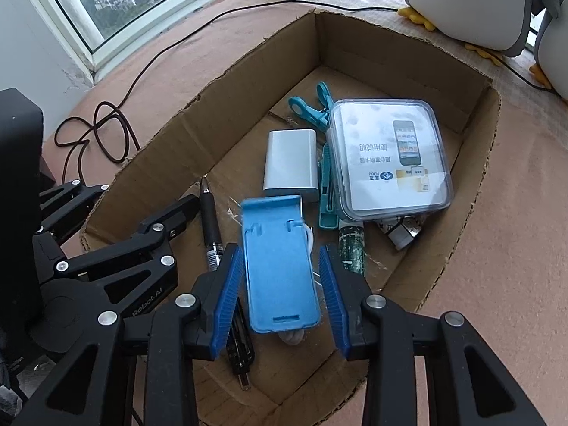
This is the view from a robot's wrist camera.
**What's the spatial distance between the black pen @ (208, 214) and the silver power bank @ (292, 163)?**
around 6.7 cm

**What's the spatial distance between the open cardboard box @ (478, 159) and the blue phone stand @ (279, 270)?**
around 13.1 cm

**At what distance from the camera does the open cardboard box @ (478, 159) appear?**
around 12.3 cm

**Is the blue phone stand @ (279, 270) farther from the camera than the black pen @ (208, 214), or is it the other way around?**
the black pen

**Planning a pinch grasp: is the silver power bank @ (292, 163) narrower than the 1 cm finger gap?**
no

